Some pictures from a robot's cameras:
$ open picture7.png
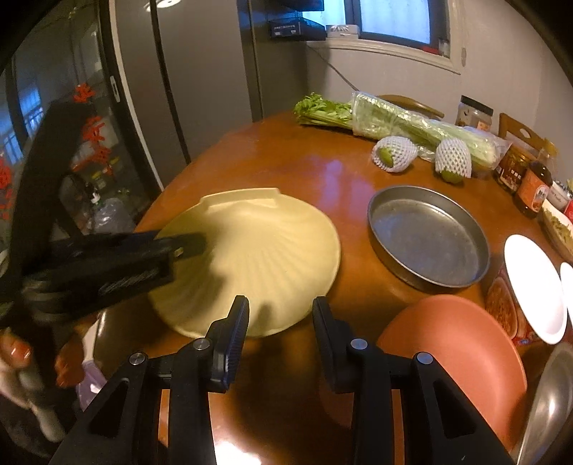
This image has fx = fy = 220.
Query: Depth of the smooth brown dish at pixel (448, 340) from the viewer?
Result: 11.0 cm
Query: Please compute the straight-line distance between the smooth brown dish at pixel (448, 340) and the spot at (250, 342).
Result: 14.0 cm
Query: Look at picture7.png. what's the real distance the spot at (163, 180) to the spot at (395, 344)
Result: 164.3 cm
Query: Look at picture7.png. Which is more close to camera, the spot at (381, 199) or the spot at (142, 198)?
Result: the spot at (381, 199)
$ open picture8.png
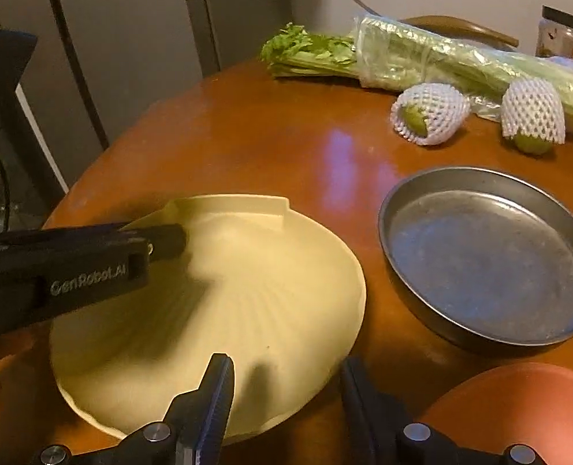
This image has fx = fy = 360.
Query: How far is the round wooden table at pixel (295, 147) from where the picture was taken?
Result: 29.1 cm
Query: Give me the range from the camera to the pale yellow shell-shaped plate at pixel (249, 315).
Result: 16.1 cm
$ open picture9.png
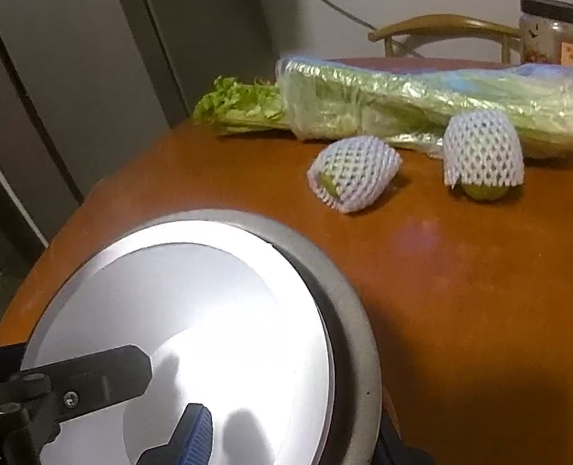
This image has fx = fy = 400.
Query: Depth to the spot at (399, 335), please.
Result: 20.6 cm
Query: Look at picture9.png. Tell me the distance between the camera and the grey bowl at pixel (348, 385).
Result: 9.7 cm
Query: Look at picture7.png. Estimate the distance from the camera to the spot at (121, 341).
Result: 13.8 cm
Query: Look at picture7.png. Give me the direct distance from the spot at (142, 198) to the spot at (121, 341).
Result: 170.2 cm
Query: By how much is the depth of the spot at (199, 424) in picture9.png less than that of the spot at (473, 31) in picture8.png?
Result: 88.1 cm
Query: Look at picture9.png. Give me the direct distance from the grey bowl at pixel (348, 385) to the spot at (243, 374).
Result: 4.8 cm
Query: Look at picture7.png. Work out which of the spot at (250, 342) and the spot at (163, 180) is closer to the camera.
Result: the spot at (250, 342)
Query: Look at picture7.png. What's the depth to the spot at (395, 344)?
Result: 10.8 cm
